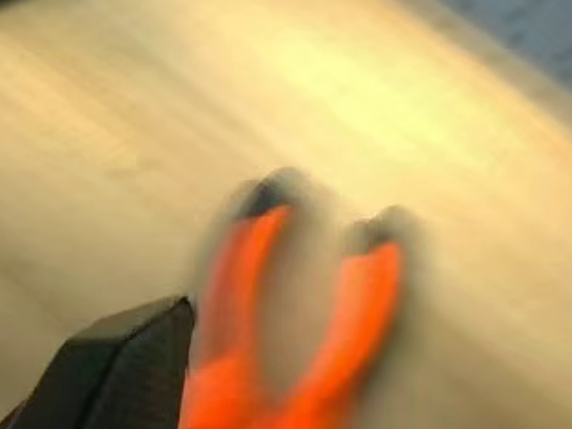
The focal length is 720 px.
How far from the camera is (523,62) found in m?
0.279

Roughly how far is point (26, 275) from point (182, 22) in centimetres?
11.2

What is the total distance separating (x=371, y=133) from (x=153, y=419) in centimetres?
17.9

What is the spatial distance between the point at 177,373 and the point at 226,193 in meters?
0.132

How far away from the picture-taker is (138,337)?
8.3cm

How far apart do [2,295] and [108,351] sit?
0.432 feet

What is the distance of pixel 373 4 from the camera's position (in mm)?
283

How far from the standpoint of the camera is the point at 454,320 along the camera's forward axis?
0.691 ft

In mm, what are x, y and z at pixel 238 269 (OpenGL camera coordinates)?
(-13, -16, -207)

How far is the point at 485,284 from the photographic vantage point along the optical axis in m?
0.222

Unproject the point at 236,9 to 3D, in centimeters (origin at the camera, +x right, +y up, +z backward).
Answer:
(-1.7, 7.5, -27.3)

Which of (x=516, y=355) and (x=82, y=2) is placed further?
(x=82, y=2)

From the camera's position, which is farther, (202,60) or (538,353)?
(202,60)

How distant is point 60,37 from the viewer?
25.1cm

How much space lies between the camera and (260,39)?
0.267m

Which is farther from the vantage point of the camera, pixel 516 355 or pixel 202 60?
pixel 202 60

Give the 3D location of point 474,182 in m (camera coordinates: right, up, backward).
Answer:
(0.066, 0.011, -0.246)

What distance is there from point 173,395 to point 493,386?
0.130m

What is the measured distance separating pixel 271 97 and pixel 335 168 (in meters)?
0.035

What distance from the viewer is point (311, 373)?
194 mm

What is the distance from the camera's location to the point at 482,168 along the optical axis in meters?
0.250
